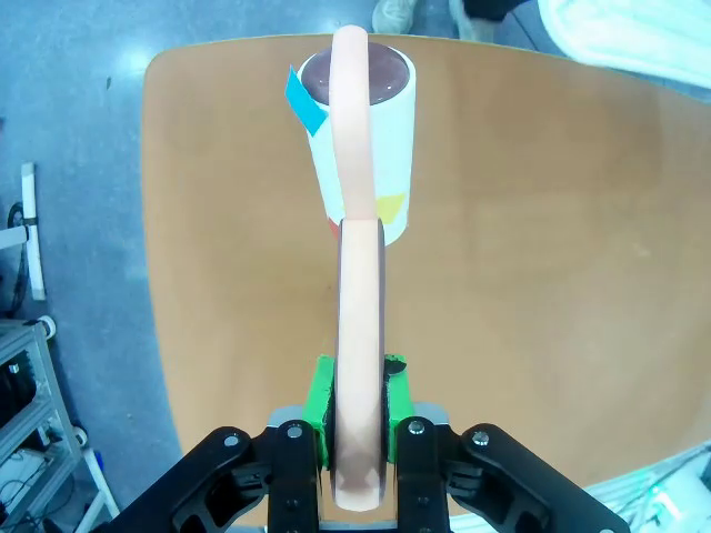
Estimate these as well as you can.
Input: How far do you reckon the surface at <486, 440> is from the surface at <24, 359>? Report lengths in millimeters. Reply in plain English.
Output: The vector from the surface at <486, 440> to the surface at <24, 359> has a length of 1635 millimeters.
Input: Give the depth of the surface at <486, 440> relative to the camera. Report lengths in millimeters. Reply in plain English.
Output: The camera's distance to the surface at <486, 440> comes out to 98 millimeters.
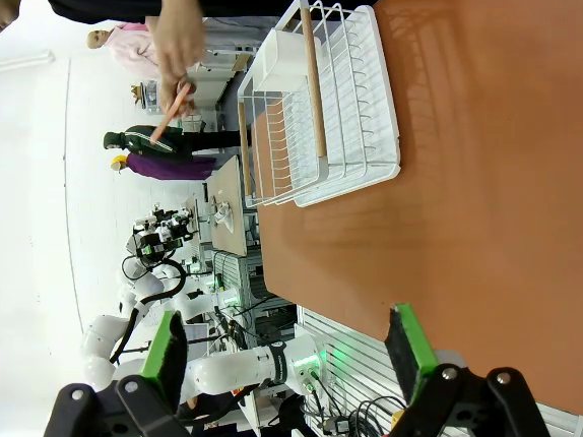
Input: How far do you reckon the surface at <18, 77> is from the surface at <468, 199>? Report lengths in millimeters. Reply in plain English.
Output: The vector from the surface at <18, 77> to the surface at <468, 199> has a length of 4271 millimeters.
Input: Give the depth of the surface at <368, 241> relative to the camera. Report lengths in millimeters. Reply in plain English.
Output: The camera's distance to the surface at <368, 241> comes out to 703 millimeters.
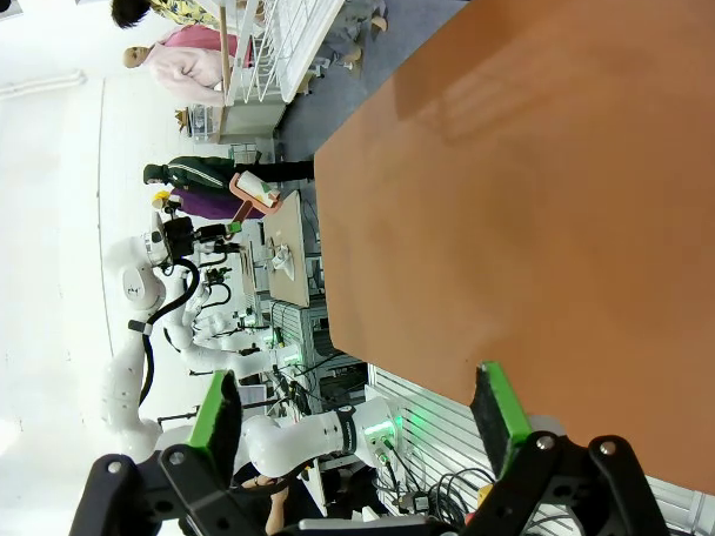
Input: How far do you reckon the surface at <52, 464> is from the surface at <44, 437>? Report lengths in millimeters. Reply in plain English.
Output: The vector from the surface at <52, 464> to the surface at <44, 437> has a length of 252 millimeters.
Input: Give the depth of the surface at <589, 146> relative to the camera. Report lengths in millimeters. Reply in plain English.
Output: The camera's distance to the surface at <589, 146> comes out to 389 millimeters.
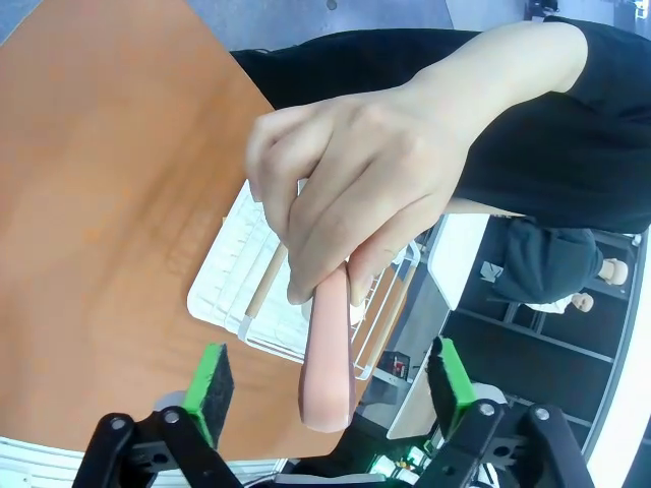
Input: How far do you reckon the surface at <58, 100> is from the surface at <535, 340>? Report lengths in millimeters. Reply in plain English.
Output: The vector from the surface at <58, 100> to the surface at <535, 340> has a length of 5123 millimeters.
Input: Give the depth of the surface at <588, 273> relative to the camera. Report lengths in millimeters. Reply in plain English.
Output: The camera's distance to the surface at <588, 273> comes out to 1697 millimeters.
